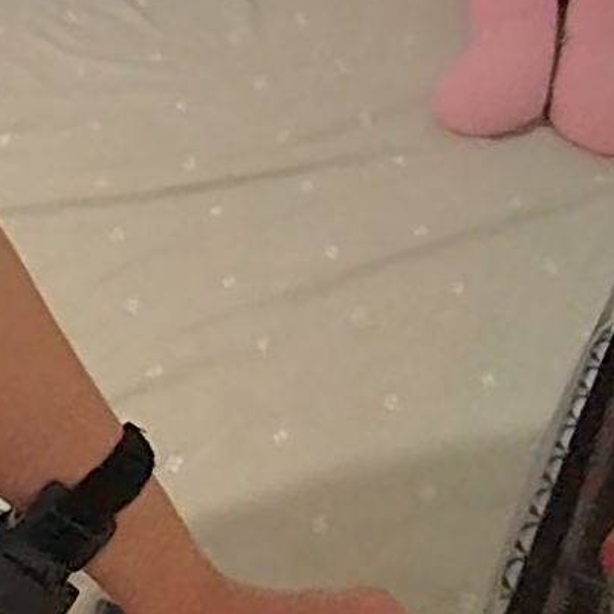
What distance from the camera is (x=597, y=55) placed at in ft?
4.37

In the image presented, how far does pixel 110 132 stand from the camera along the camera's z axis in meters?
1.25

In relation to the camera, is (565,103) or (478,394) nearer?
(478,394)

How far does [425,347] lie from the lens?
41.65 inches

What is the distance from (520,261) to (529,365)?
0.469 ft

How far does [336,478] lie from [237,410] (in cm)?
12.4

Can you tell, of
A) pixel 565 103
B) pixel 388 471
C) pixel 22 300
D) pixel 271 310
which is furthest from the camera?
pixel 565 103

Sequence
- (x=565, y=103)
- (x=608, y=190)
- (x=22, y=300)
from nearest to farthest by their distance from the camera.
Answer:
(x=22, y=300) < (x=608, y=190) < (x=565, y=103)

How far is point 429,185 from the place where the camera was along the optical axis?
1.19 metres

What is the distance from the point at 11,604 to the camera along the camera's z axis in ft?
1.48

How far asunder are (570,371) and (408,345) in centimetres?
16.8

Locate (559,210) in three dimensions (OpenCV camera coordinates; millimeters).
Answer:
(295, -114, 1186)

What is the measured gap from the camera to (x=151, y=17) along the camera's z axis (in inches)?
53.64

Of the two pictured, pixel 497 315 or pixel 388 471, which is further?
pixel 497 315

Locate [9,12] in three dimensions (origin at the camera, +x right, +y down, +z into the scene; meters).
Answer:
(-0.408, -0.404, 1.336)

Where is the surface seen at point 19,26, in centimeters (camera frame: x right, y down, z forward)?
(-39.1, -38.1, 132.4)

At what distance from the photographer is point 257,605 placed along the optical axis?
17.35 inches

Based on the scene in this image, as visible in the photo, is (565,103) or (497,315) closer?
(497,315)

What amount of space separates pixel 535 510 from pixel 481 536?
6.6cm

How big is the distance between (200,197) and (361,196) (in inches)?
7.46

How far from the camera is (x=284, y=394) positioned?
1.03 metres

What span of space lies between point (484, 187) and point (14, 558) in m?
0.86

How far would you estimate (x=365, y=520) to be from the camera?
3.070ft
